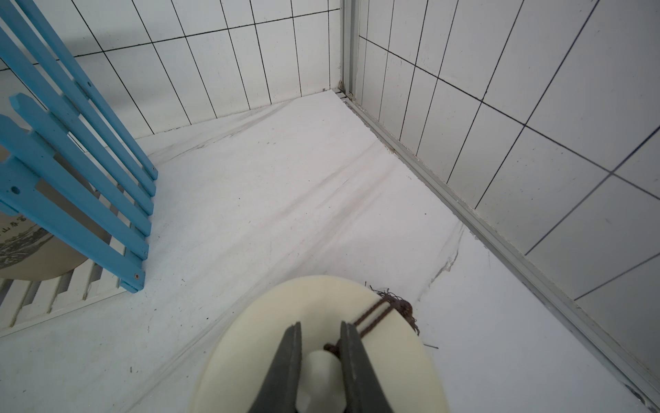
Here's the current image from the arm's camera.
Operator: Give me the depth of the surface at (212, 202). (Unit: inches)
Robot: It's 13.1 inches away.
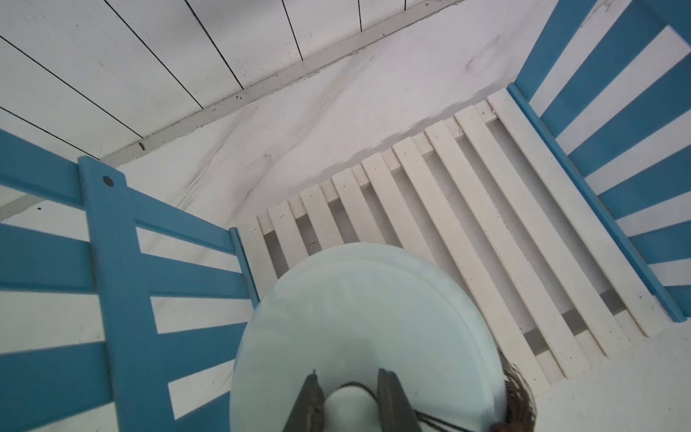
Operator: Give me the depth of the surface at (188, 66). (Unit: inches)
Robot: It's 10.3 inches away.
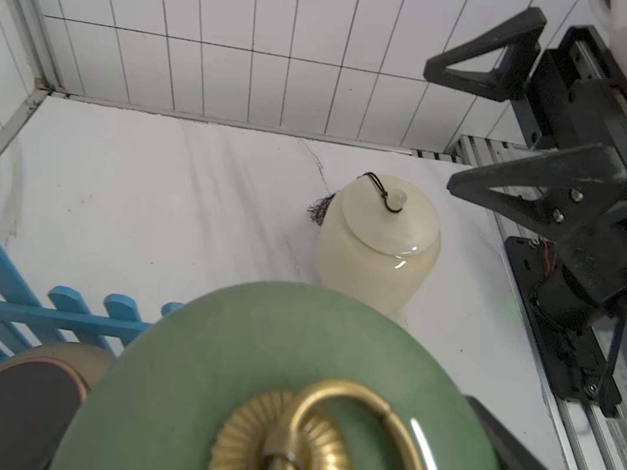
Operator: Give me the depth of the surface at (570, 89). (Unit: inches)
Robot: It's 10.8 inches away.
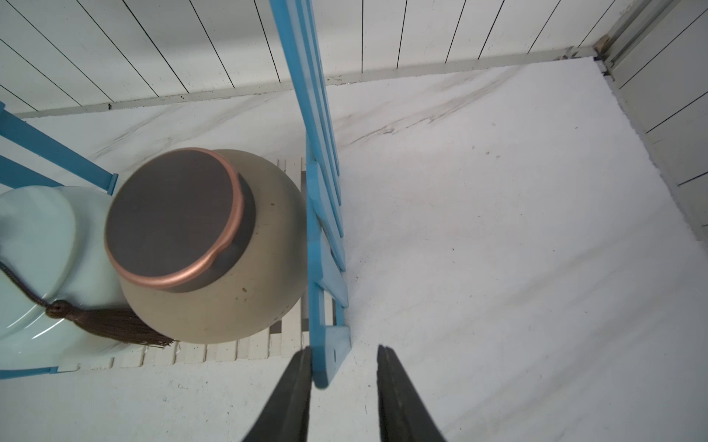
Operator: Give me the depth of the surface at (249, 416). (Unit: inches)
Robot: It's 9.1 inches away.
